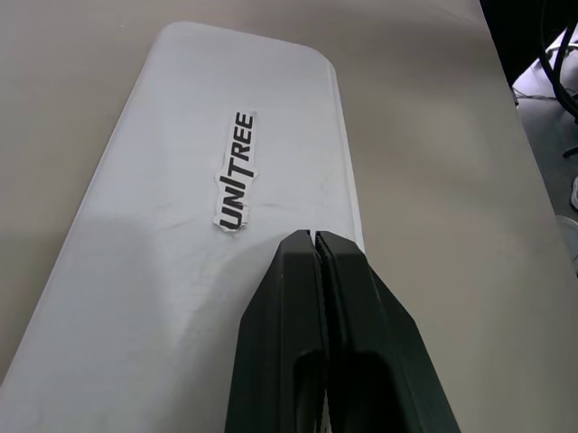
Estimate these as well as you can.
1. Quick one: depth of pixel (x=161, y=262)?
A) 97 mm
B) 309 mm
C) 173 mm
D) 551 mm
A)
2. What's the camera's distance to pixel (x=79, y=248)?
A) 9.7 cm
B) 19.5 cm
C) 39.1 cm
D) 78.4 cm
A)
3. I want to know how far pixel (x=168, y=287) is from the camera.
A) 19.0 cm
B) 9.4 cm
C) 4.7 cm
B)
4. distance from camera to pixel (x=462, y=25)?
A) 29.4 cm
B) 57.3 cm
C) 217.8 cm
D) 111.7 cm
A)
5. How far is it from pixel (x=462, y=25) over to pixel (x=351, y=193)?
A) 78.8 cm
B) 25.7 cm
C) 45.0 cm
B)
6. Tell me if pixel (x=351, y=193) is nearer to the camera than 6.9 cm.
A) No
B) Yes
A)
